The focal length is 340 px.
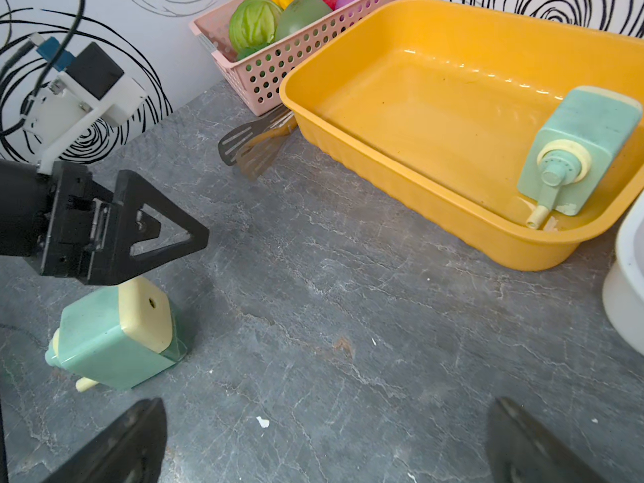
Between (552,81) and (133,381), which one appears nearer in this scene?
(133,381)

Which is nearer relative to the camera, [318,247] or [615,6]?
[318,247]

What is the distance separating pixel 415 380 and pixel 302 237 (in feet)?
0.55

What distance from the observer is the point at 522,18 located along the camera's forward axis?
357mm

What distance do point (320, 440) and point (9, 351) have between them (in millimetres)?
348

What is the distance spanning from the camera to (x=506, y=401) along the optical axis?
0.09m

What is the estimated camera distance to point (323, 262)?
13.13 inches

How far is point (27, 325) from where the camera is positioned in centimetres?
37.5

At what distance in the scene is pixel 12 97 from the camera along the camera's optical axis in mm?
479

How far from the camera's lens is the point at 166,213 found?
233 millimetres

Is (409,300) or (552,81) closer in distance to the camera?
(409,300)

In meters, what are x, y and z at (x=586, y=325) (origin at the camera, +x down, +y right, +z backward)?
(0.058, 0.199, -0.253)

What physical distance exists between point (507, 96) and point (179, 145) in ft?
1.48

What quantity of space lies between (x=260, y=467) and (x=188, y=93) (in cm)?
59.5

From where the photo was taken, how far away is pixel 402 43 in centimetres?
47.2

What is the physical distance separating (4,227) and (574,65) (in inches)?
19.76

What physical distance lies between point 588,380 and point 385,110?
33.4 centimetres

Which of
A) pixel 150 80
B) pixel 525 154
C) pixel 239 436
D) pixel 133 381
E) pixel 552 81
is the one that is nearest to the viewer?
pixel 239 436

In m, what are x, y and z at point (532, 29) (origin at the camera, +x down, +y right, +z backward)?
(-0.217, 0.230, -0.354)

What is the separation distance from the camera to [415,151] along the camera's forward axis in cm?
38.1

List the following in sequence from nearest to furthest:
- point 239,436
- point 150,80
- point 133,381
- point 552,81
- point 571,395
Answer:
point 571,395
point 239,436
point 133,381
point 552,81
point 150,80

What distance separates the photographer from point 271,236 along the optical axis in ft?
1.20

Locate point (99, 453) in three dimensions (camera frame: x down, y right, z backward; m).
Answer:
(0.042, -0.048, -0.074)
